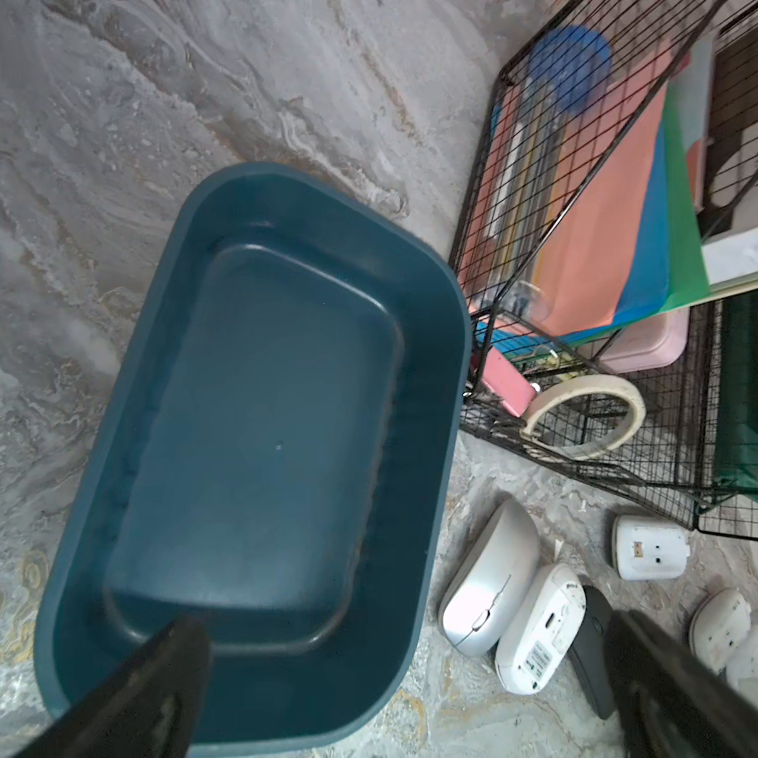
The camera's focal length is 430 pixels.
- Is a small rightward camera yaw a good way to centre the tape roll? Answer in JSON.
- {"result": "yes"}
- Suppose the picture were reflected as in a mirror. Where would the gripper sit relative to the tape roll, right or left? Answer in JSON.
- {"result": "right"}
